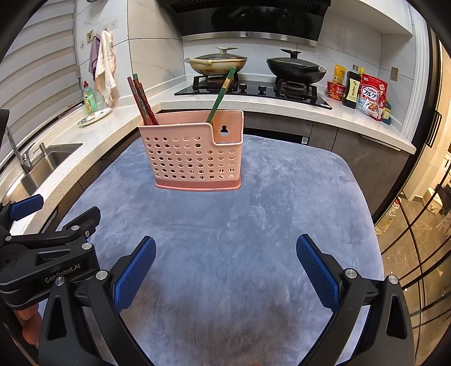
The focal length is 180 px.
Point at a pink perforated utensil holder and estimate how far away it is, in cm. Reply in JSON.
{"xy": [194, 153], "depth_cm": 29.7}
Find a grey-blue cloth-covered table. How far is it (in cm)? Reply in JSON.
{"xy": [254, 220], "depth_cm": 30.4}
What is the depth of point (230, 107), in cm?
65.5
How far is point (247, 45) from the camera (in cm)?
86.7
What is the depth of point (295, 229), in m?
0.286
